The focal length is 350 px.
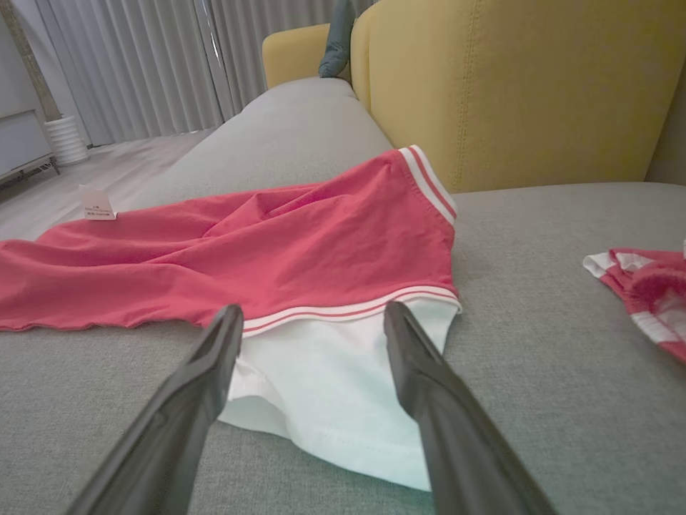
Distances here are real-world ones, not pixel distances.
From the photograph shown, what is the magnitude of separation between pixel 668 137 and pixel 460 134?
284mm

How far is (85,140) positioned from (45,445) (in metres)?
4.326

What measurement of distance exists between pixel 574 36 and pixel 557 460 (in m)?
0.505

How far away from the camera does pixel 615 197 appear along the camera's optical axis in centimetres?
38.4

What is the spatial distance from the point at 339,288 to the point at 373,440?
10.6 cm

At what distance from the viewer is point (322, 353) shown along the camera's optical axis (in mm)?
195

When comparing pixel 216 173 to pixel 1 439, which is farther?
pixel 216 173

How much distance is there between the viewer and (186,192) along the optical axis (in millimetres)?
624

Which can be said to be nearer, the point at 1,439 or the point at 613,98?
the point at 1,439

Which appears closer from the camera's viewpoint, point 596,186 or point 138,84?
point 596,186

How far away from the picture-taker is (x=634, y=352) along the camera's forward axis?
0.194 meters

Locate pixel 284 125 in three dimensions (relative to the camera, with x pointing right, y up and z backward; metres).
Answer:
(-0.159, 0.355, -0.968)

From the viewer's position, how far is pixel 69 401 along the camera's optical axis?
18.8 cm

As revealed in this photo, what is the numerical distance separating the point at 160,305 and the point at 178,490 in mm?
213

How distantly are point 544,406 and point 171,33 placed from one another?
13.196 feet

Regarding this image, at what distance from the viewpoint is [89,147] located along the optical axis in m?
3.484

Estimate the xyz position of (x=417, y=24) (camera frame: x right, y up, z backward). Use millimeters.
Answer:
(124, 392, -633)

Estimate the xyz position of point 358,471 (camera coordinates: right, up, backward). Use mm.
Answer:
(7, -92, -145)

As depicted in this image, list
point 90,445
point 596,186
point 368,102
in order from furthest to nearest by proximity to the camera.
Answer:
point 368,102 → point 596,186 → point 90,445

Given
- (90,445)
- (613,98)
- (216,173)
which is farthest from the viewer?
(216,173)

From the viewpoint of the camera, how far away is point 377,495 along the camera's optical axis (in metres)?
0.141

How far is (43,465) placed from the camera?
156mm

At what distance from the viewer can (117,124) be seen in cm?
345.6
